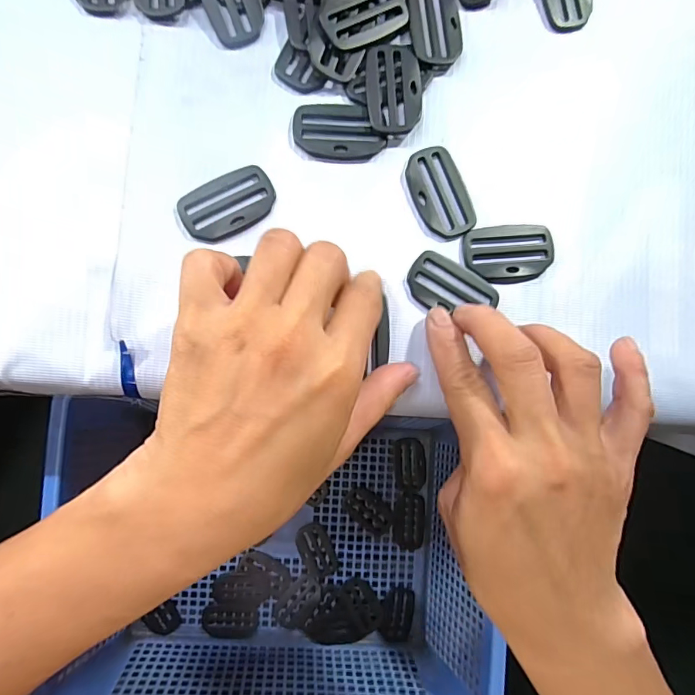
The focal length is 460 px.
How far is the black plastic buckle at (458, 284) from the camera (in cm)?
22.7
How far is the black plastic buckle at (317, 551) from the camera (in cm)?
39.5
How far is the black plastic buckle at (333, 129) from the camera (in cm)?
22.8
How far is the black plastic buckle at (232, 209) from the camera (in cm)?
22.1
